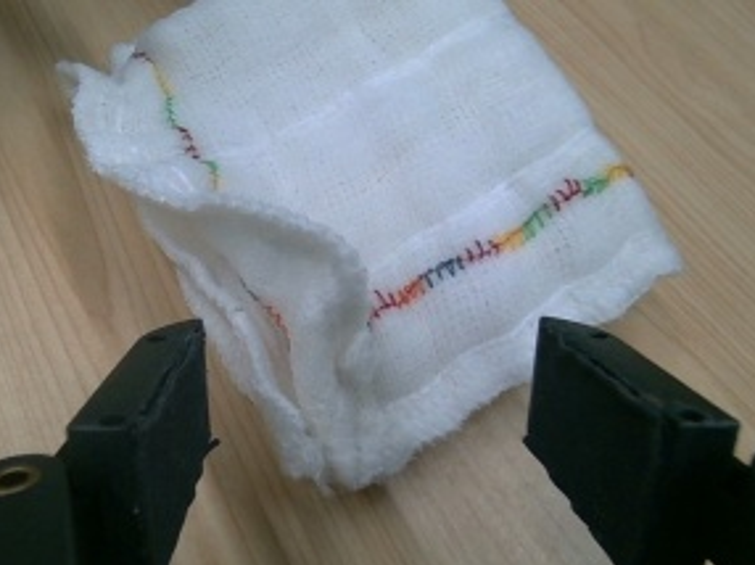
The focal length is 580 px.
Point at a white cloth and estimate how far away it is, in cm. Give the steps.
Location: (394, 204)
Endpoints: (186, 295), (551, 63)
Size in pixels = √((551 - 186)² + (295 - 63)²) = 432 px
True size ≈ 11.5 cm
Depth = focal length · true size / size in pixels = 580 · 11.5 / 432 = 15.4 cm
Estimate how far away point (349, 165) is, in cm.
14.9
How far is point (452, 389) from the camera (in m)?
0.140
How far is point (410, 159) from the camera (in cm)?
14.7
